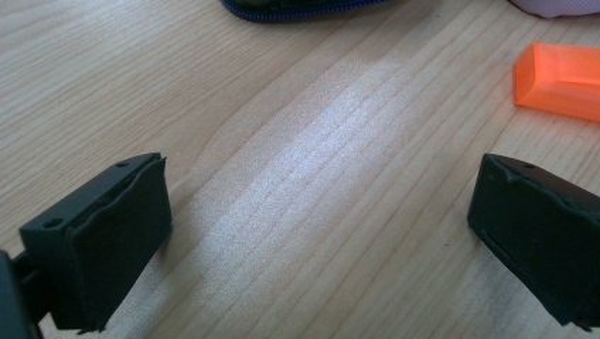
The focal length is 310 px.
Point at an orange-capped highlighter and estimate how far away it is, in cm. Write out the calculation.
Position in the image: (555, 68)
Endpoints: (555, 112), (560, 44)
Size in the image = sqrt((560 - 555)**2 + (112 - 44)**2) = 68 px
True size ~ 2.4 cm
Distance = focal length * true size / size in the image = 310 * 2.4 / 68 = 10.9 cm
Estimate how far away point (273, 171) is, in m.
0.103
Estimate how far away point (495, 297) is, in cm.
8.8
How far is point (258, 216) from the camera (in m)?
0.097
